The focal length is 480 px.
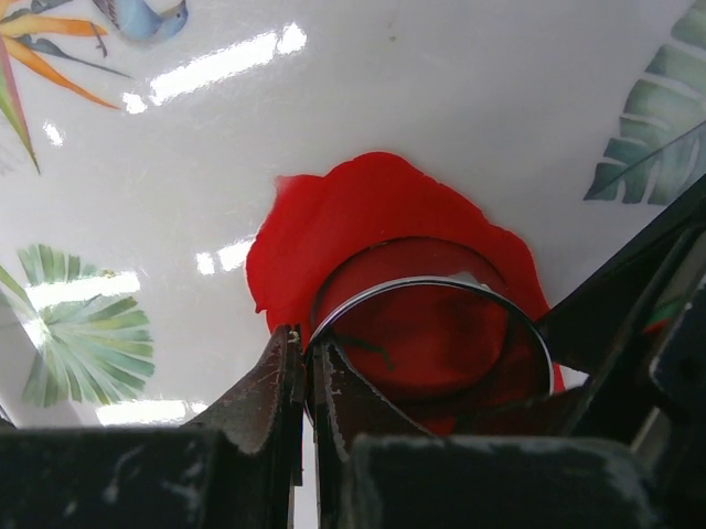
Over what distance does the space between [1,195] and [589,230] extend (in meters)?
0.189

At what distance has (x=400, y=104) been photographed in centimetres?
13.5

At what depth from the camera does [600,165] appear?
143 millimetres

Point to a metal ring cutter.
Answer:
(427, 280)

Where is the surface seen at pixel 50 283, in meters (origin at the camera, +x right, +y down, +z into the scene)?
(-0.108, 0.007, 0.162)

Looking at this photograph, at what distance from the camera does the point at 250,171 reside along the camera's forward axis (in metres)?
0.143

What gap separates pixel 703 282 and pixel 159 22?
13.6 centimetres

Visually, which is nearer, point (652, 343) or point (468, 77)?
point (652, 343)

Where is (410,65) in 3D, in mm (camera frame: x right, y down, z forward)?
(15, -54, 131)

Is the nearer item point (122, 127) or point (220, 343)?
point (122, 127)

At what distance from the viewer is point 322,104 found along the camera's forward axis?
0.135 m

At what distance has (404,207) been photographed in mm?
146

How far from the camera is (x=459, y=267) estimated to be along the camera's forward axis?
14.1cm

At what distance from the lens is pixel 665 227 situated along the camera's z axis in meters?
0.116

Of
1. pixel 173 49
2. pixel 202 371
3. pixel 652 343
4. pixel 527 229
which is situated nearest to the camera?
pixel 652 343

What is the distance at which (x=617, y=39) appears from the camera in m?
0.129

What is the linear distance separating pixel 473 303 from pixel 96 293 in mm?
130

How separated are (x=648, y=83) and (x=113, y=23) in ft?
0.482
